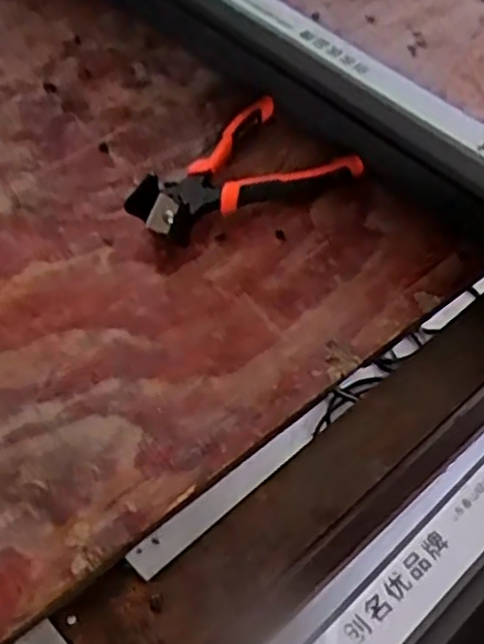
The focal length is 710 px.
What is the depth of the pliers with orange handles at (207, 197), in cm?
52.0
